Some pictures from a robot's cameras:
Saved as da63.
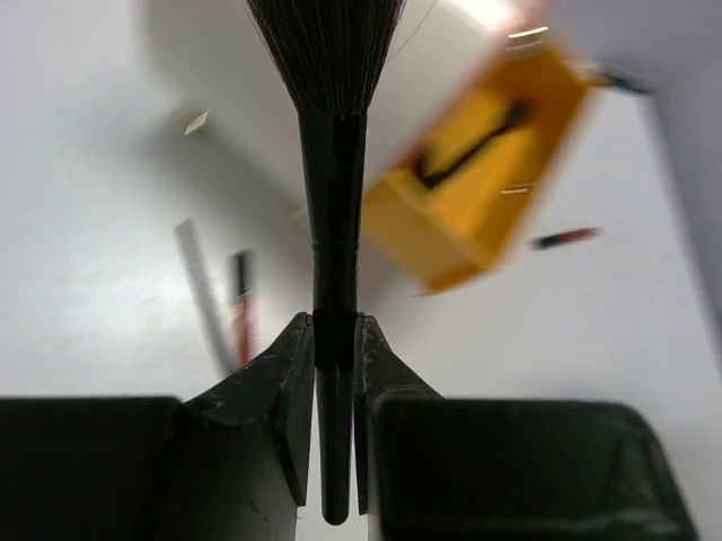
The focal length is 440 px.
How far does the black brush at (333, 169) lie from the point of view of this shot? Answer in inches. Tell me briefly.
4.0 inches, roughly.
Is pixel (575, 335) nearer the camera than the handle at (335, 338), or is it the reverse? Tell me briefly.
The handle at (335, 338), it seems.
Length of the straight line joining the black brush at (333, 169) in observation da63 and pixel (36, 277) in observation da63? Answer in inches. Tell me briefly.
About 12.0 inches apart.
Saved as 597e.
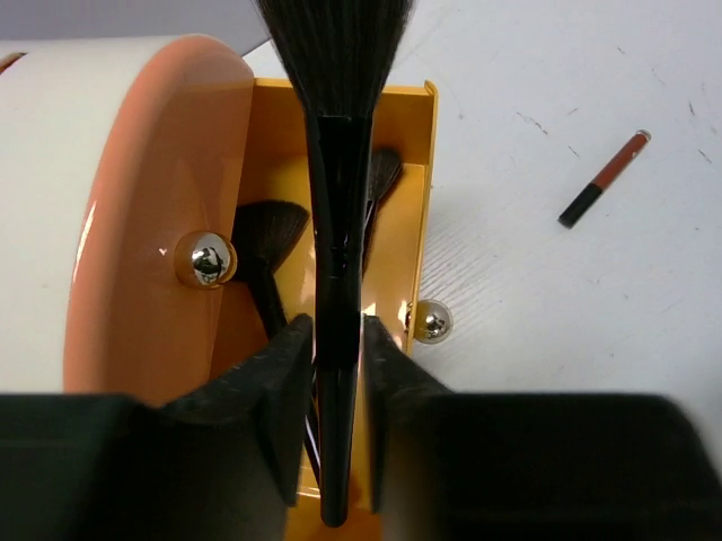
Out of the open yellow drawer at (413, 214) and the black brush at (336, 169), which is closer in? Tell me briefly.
Going with the black brush.
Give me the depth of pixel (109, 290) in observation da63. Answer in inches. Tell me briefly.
Its depth is about 13.0 inches.
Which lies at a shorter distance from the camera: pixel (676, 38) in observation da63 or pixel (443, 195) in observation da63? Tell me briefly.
I'd say pixel (443, 195) in observation da63.
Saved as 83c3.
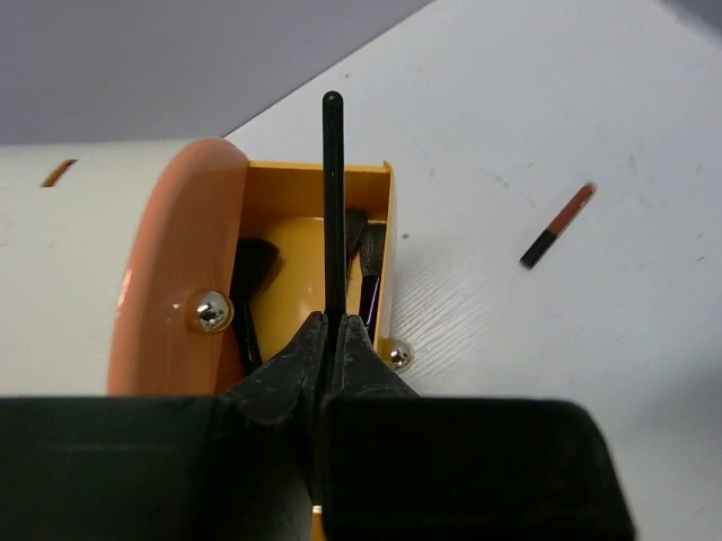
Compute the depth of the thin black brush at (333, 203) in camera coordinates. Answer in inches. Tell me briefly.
5.5 inches or so.
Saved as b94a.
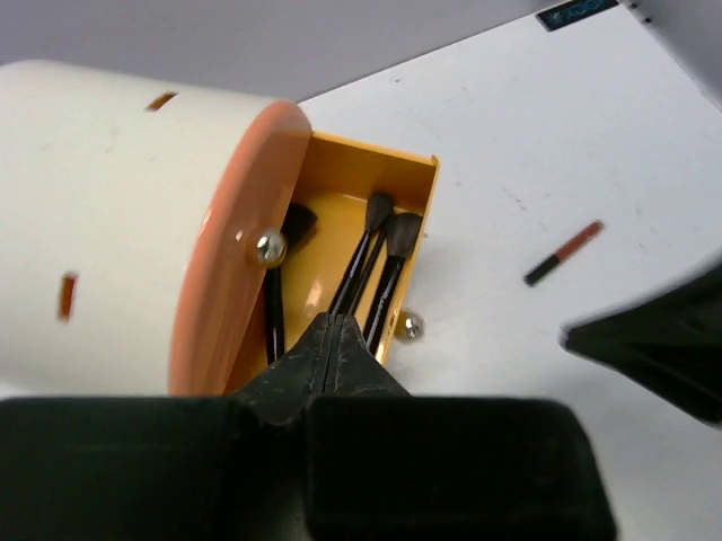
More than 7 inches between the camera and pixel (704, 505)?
Yes.
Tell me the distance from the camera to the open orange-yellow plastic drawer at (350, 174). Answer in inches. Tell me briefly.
Maybe 13.4 inches.
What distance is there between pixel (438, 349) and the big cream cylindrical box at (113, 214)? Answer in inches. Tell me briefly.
Around 12.4 inches.
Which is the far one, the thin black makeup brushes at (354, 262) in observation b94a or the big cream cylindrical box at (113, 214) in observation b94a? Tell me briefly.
The thin black makeup brushes are the farther one.
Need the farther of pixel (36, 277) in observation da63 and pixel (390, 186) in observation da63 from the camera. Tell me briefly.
Probably pixel (36, 277) in observation da63.
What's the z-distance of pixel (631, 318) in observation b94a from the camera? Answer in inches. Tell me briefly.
Pixel (631, 318) in observation b94a sits about 8.4 inches away.
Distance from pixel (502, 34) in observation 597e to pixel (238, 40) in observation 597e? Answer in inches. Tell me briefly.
I'd say 9.7 inches.
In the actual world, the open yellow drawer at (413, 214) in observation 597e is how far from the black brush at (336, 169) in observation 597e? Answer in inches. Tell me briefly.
Close to 6.9 inches.
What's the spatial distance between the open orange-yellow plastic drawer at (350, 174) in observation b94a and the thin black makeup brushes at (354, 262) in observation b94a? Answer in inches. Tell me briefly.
They're about 2.7 inches apart.
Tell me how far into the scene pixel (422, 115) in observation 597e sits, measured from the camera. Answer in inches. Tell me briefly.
The depth is 8.9 inches.
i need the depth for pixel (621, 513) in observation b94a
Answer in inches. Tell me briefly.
It's about 15.0 inches away.
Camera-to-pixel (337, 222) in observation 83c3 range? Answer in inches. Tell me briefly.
5.5 inches or so.
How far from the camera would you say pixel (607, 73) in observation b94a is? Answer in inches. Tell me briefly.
About 20.8 inches.
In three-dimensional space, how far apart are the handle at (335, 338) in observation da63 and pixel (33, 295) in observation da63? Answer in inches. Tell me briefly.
Close to 11.2 inches.
